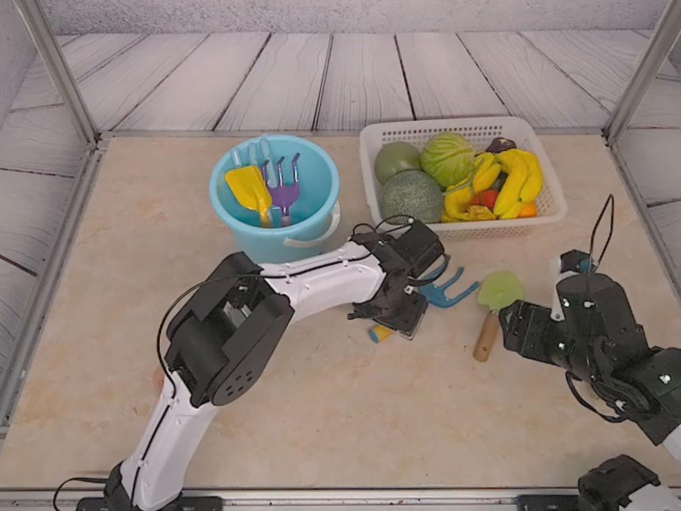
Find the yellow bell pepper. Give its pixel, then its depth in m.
(458, 200), 1.047 m
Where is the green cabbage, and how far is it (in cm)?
(449, 157), 100.7 cm
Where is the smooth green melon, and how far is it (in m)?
(396, 155), 1.092 m
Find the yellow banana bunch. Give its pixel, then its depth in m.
(523, 183), 0.988 m
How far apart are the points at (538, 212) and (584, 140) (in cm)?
31.5
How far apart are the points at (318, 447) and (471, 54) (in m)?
0.773
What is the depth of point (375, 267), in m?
0.673
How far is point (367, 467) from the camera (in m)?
0.800
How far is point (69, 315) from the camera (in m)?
0.962
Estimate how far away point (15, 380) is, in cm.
90.6
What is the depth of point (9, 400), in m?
0.883
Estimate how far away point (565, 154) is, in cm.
121.1
